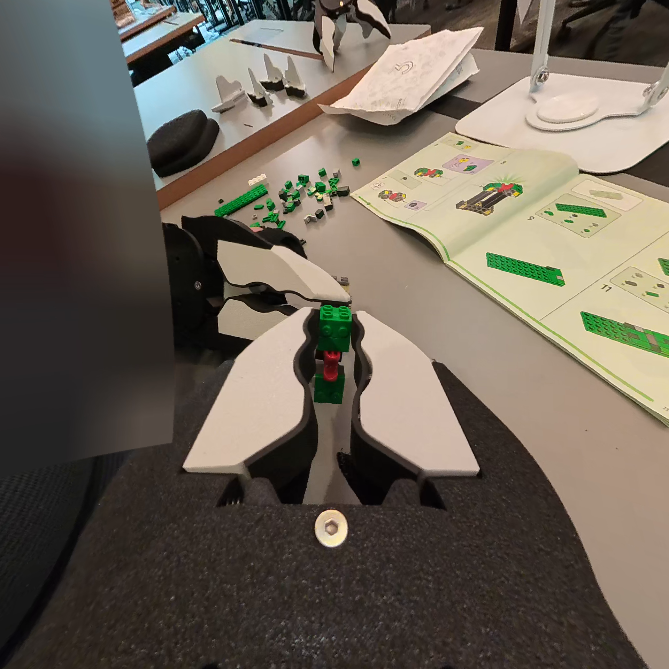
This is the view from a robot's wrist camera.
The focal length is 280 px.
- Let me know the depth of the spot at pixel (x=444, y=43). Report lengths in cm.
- It's 44.2 cm away.
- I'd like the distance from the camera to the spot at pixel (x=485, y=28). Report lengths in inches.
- About 86.0 in from the camera.
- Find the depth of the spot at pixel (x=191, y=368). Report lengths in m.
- 0.315 m or so.
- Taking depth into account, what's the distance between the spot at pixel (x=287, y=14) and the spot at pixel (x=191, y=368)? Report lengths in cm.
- It comes to 539.8 cm.
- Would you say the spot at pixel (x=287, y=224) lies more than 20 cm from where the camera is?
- Yes
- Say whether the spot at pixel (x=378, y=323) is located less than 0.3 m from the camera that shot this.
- Yes
